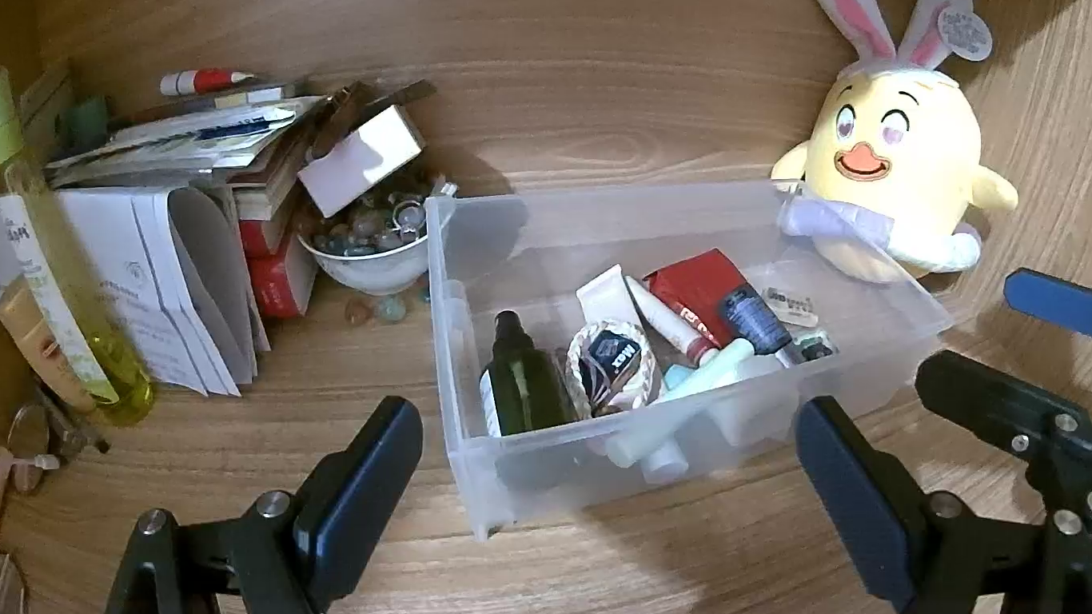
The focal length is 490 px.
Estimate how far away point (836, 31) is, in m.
0.361
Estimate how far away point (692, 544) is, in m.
0.194
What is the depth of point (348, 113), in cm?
23.8
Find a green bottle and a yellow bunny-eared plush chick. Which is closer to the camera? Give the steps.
Green bottle: at (523, 393), depth ≈ 20.5 cm
Yellow bunny-eared plush chick: at (896, 145), depth ≈ 29.6 cm
Comparison: 20.5 < 29.6
Closer to the camera: green bottle
